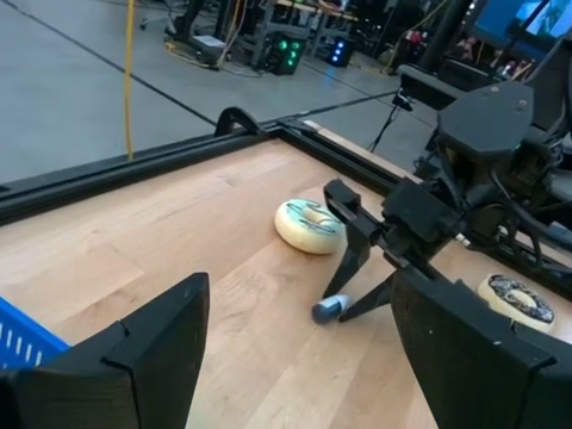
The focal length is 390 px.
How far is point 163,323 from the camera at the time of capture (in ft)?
0.239

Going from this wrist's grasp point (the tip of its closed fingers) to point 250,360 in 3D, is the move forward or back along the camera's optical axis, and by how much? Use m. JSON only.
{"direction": "forward", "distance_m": 0.181}

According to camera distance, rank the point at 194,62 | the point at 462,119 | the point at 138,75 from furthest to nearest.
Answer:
the point at 194,62, the point at 138,75, the point at 462,119

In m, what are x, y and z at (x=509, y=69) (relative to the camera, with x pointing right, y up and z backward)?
(0.555, 0.361, -0.990)

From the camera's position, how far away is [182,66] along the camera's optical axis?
12.107 ft

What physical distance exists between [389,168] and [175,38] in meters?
4.010

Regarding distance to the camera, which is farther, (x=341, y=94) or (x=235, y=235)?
(x=341, y=94)

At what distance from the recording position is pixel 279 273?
0.387 m

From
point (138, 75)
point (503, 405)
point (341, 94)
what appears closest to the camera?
point (503, 405)

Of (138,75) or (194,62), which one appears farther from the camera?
(194,62)

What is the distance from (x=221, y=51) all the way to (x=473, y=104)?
4.010 m

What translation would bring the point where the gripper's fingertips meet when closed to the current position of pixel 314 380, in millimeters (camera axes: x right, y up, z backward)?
(17, -108, -186)

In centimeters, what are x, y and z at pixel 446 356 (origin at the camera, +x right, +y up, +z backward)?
(3.4, -3.0, -8.2)

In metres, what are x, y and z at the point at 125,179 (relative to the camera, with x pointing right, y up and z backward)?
(-0.176, 0.038, -0.413)

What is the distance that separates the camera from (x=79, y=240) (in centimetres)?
32.6

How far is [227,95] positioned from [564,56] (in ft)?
10.660

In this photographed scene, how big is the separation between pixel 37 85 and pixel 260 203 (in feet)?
8.438

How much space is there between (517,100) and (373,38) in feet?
19.308

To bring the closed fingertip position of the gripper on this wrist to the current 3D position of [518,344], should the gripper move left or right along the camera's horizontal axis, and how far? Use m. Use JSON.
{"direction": "right", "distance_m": 0.036}

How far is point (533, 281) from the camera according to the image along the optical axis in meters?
0.572

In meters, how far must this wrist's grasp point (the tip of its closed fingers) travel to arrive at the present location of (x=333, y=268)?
0.321

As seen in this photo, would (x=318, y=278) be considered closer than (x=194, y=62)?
Yes

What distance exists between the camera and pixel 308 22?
4.809 m

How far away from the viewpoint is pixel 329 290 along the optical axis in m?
0.372

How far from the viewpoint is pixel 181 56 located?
3.930 meters

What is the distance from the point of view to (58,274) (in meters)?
0.290

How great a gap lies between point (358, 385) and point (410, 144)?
12.321 ft
